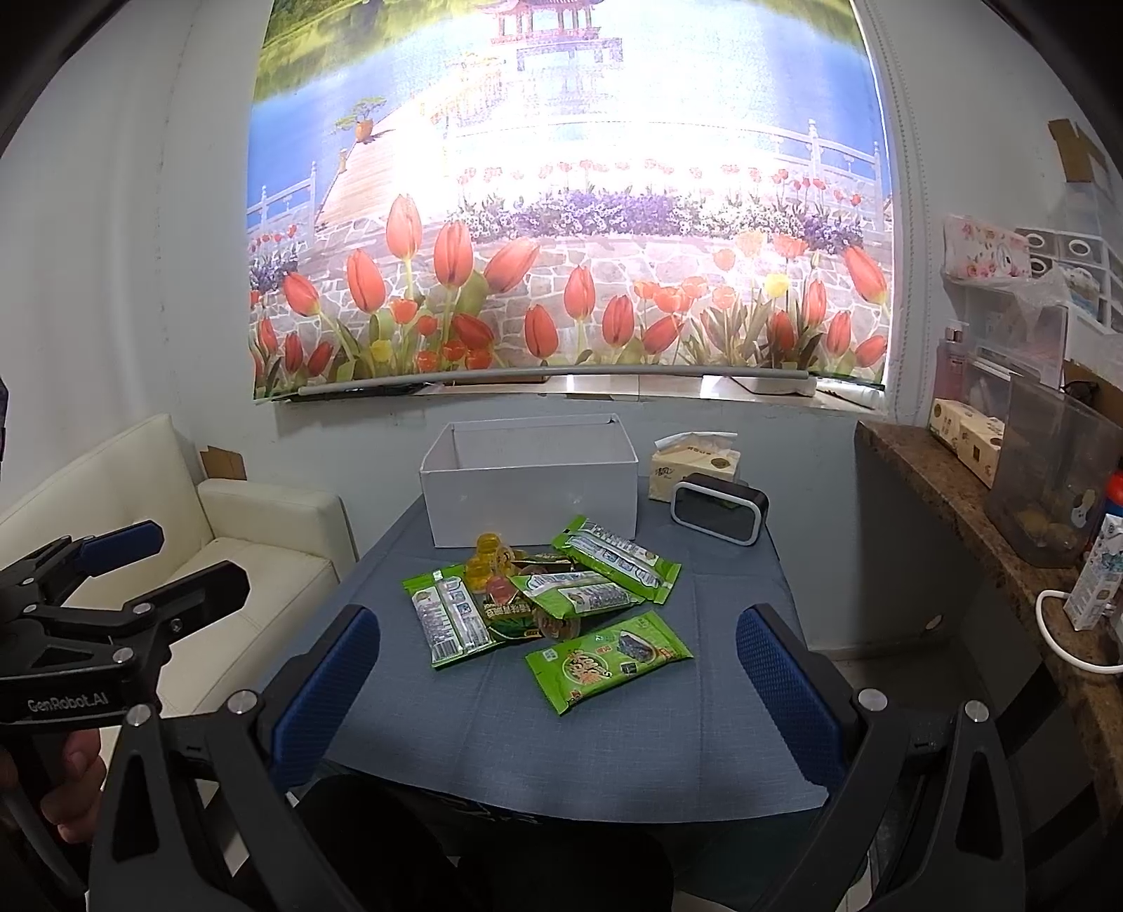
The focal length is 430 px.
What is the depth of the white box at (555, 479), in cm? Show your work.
Physical size ≈ 28.0 cm
Endpoints: (422, 487), (637, 475)
Size in the image = √((637 − 422)² + (487 − 475)²) = 215 px
Distance = focal length × physical size ÷ size in the image = 430 × 28.0 ÷ 215 = 56.0 cm
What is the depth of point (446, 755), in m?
0.307
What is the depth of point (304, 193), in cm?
65.5
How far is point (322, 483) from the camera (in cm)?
103.8
